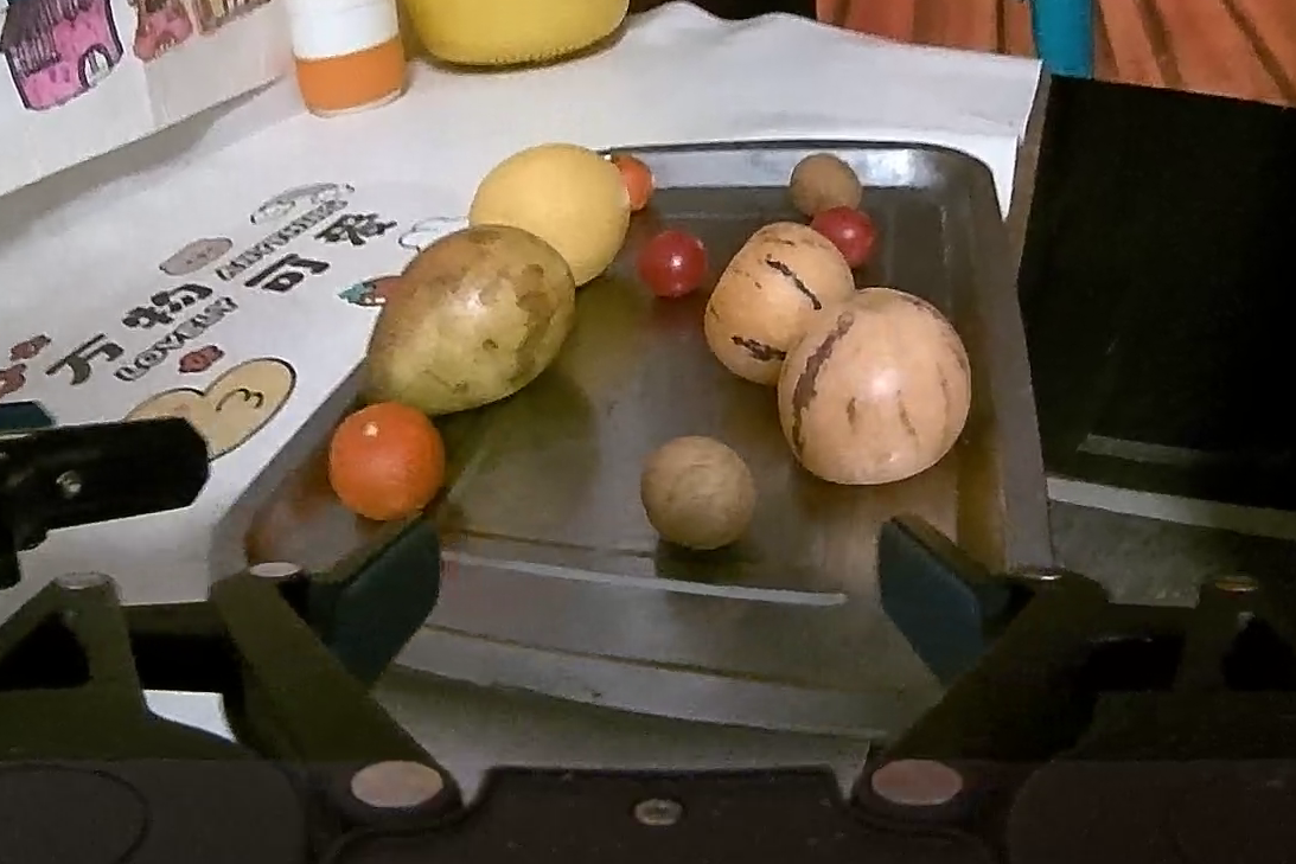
Which direction, as seen by the camera, would carry the round brown fruit at (697, 492) toward the large green-brown mango at (474, 332) rather than away from it: left or right? left
Imagine looking back at the camera from the far side of the scene. Would the round brown fruit at (697, 492) be on your left or right compared to the large green-brown mango at (474, 332)? left
Cropping away the half of the image without the part of the metal tray at (994, 258), which half would be kept, right or left? right
If this photo were mirrored left to right, would the part of the metal tray at (994, 258) end up on the right half? no
